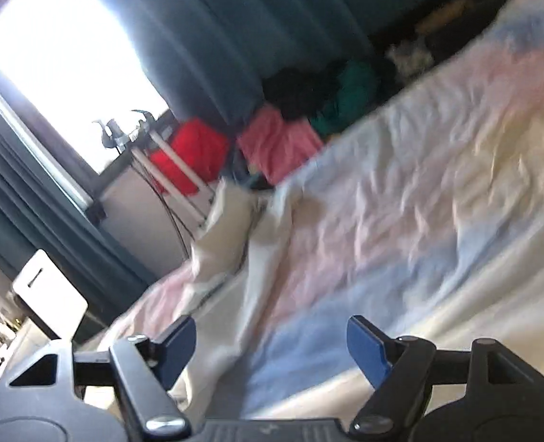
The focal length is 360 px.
pixel 394,5 depth value: 1.38 m
the pastel bedsheet seen at 456,171 distance to camera: 0.47 m
pixel 109,291 observed depth: 1.88 m
